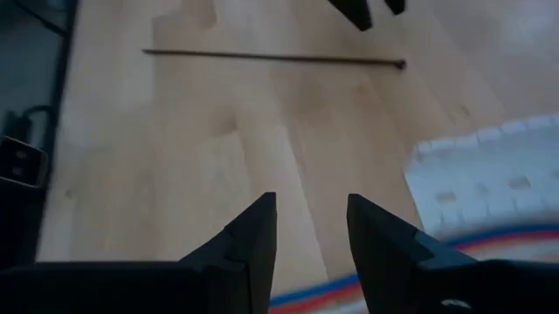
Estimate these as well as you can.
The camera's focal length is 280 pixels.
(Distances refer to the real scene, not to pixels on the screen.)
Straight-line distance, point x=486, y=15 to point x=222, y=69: 27.4 centimetres.
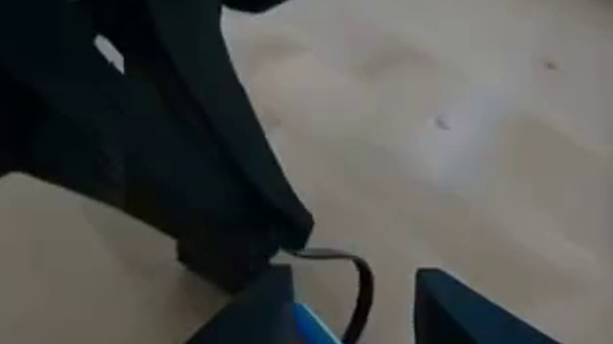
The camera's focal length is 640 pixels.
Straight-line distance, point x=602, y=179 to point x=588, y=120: 4.0 centimetres.
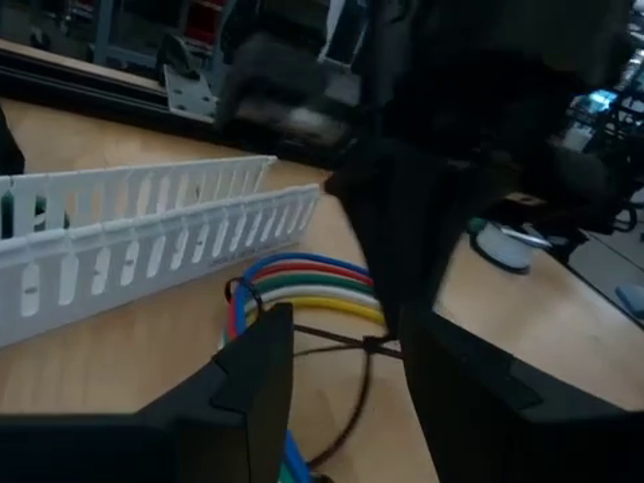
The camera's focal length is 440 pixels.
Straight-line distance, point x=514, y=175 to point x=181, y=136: 32.4 centimetres.
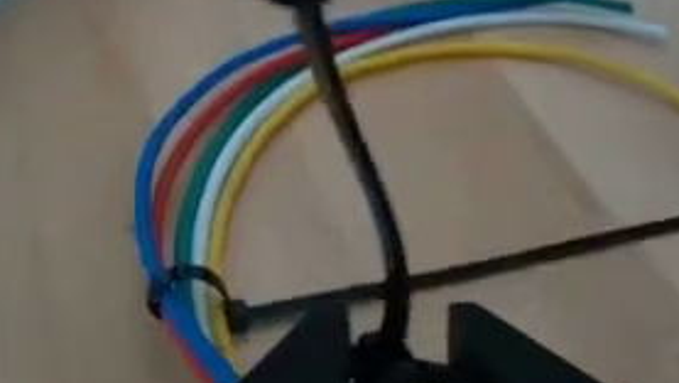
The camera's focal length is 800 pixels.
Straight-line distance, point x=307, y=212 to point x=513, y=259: 6.4 centimetres.
